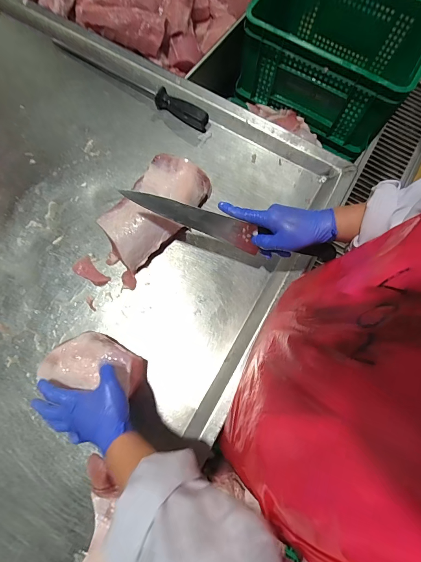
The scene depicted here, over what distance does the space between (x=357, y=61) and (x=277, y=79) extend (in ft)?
1.36

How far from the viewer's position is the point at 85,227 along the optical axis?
0.62 metres

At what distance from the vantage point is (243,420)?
369 millimetres

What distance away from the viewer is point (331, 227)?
17.86 inches

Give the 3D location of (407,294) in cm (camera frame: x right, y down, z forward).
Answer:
(14.8, 1.0, 23.5)

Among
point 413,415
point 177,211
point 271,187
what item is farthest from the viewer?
point 271,187

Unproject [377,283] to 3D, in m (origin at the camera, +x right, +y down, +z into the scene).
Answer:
(0.144, 0.002, 0.268)

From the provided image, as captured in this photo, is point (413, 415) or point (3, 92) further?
point (3, 92)

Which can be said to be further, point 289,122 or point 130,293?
point 289,122

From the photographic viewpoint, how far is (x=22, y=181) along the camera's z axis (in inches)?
25.21

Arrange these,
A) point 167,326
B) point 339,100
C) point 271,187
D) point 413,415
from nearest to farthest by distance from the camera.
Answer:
point 413,415 < point 167,326 < point 271,187 < point 339,100

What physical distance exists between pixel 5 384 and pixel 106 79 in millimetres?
655

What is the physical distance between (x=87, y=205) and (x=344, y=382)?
1.897 feet

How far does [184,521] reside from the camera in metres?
0.32

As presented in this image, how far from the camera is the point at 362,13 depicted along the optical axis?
1010 mm

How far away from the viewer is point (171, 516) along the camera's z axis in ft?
1.04

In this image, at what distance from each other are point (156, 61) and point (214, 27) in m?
0.27

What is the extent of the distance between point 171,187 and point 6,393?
476 millimetres

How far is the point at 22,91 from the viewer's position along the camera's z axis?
2.235 ft

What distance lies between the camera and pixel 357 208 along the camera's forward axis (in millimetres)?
441

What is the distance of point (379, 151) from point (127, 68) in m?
1.45

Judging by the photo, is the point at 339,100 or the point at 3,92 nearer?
the point at 3,92

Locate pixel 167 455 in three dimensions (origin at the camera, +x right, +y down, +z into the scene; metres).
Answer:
(-0.053, 0.216, 0.387)
